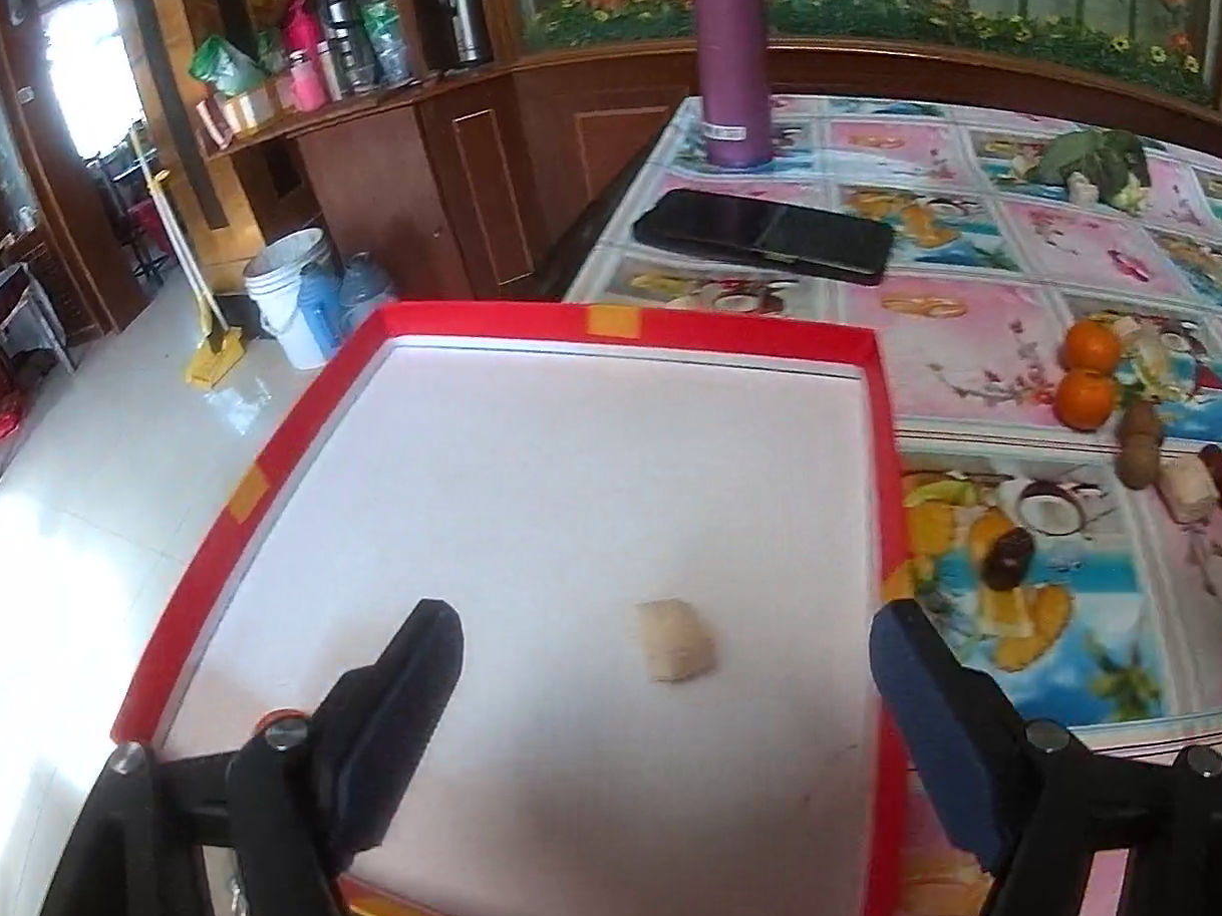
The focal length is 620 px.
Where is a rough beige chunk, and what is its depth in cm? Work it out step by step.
Location: (675, 643)
Edge pixels: (642, 645), (710, 634)
Apparent size = √((710 - 642)² + (645 - 634)²) = 69 px
Real size ≈ 2.2 cm
Distance from the camera = focal length × real size / apparent size = 620 × 2.2 / 69 = 19.8 cm
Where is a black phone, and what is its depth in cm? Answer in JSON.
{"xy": [714, 227], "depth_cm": 39.3}
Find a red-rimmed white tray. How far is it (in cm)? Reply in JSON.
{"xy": [609, 829], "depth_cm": 15.5}
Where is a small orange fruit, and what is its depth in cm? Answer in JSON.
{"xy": [1083, 403], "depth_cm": 24.2}
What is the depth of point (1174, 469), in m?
0.206
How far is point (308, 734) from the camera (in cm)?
6.7
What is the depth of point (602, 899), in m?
0.140
